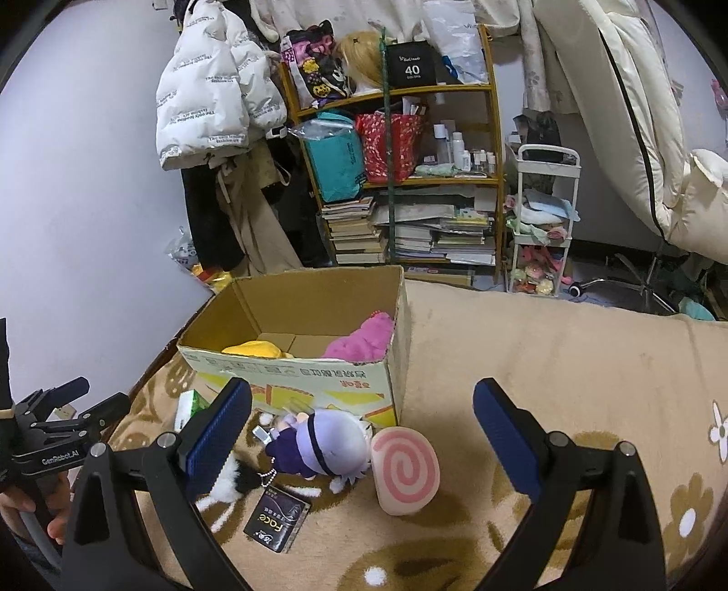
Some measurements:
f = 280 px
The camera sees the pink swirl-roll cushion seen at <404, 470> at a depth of 0.20m.
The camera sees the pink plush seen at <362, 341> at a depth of 0.32m.
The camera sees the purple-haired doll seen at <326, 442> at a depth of 0.23m.
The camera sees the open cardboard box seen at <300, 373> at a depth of 0.23m.
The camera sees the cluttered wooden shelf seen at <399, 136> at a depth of 0.79m.
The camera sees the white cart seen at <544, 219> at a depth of 0.69m.
